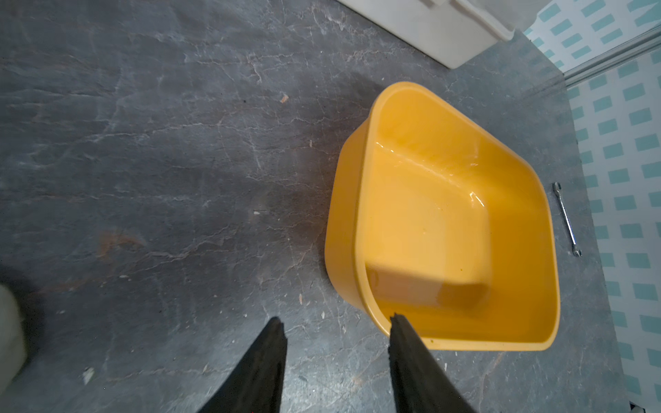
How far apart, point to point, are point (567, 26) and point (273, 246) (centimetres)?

78.2cm.

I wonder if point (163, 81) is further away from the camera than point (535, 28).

No.

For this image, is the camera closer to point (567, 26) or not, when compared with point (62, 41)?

No.

